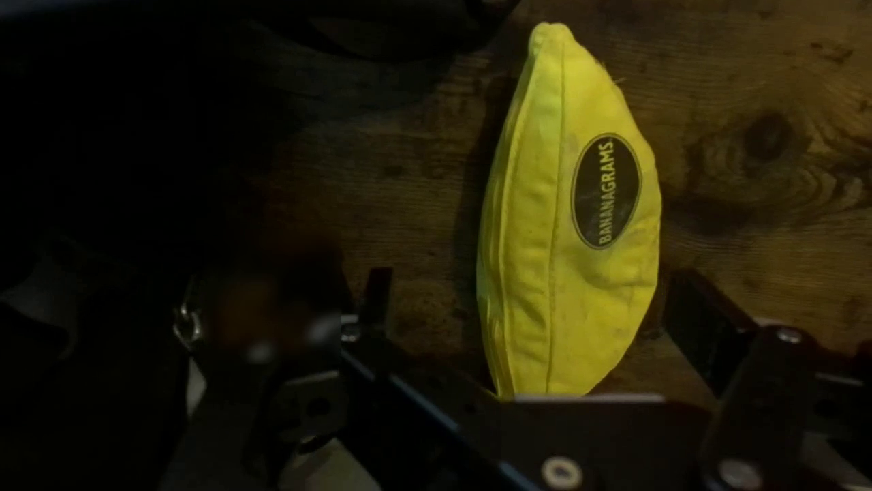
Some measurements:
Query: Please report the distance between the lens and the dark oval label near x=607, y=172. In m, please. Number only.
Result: 0.215
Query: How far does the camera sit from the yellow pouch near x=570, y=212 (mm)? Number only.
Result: 220
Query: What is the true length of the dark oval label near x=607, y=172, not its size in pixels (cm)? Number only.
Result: 5.2
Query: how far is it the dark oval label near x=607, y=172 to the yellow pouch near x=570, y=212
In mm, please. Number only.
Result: 23
